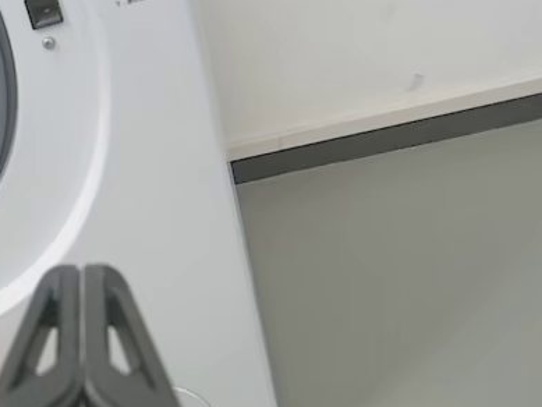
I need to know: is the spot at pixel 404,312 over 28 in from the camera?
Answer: yep
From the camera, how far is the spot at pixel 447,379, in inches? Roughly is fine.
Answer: I'd say 31 in.
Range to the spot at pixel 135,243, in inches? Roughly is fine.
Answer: Depth: 21 in.
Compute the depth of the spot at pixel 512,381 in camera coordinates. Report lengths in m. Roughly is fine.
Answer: Around 0.77 m.
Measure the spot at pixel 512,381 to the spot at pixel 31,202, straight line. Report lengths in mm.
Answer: They're about 522 mm apart.
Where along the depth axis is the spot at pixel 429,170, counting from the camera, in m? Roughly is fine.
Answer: The depth is 1.15 m.
